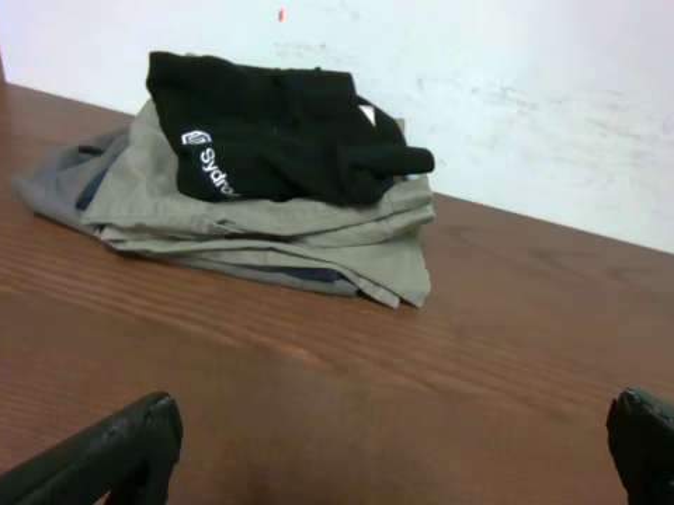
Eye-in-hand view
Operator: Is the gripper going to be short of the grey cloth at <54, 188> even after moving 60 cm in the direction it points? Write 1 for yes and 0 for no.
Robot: 0
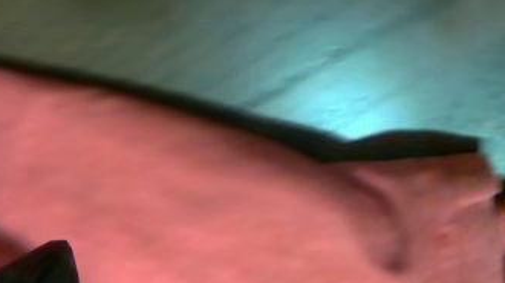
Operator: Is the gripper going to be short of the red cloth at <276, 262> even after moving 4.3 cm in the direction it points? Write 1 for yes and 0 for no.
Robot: 1
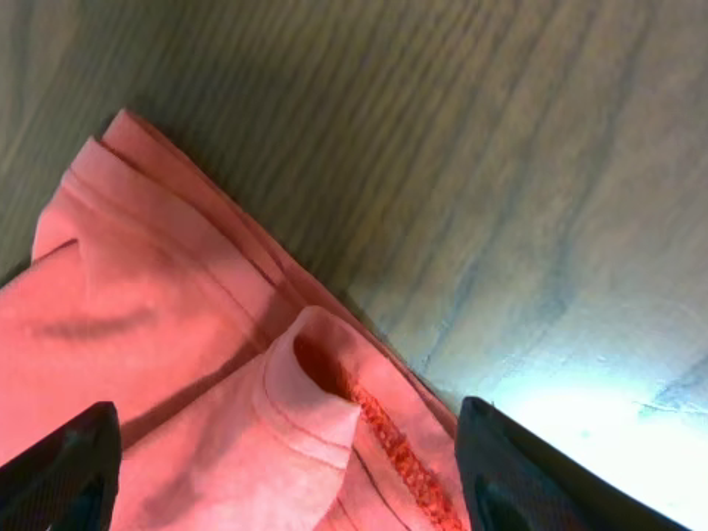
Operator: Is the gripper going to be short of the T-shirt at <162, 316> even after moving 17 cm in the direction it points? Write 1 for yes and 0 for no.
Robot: 0
